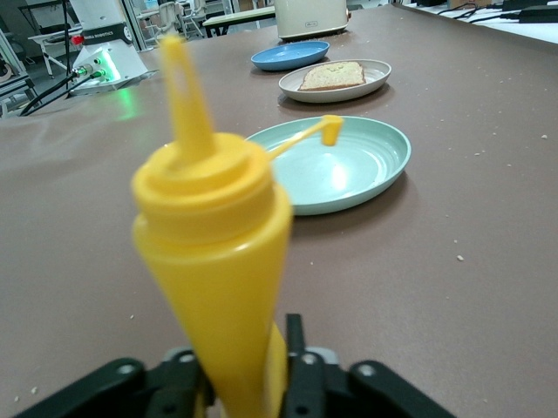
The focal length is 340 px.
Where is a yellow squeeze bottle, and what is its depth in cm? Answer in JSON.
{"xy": [212, 224], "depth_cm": 6.9}
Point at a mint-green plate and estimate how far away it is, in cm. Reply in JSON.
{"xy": [326, 178], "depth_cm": 35.2}
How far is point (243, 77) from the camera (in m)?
0.811
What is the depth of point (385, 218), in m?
0.293
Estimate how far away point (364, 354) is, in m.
0.195
